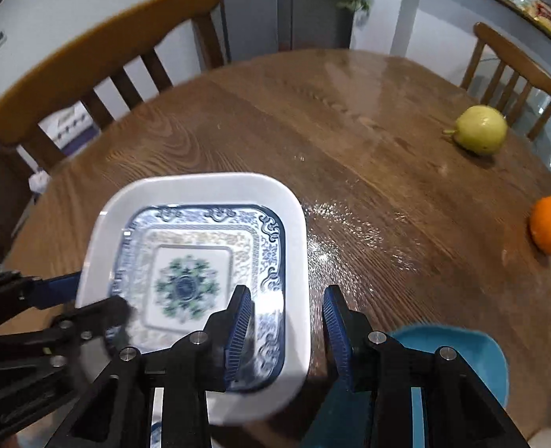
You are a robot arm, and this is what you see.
Say whether the point at 355,306 is located less than 9 cm from the camera that shot this.
=> no
Estimate how far from the lens the patterned plate near 194,271 is. Write "missing" for anything that's not in the picture.
=> 14.6 cm
In this picture, how far from the camera is the point at 417,125?
=> 21.6 cm
Looking at this photo, what's the depth of the yellow-green pear? Write "missing" for anything that's not in the picture.
=> 16.2 cm
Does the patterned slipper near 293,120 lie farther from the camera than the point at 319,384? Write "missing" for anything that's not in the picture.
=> missing
What depth does the camera see the white plate near 210,188 at? Write "missing" for anything that's not in the picture.
=> 16.9 cm
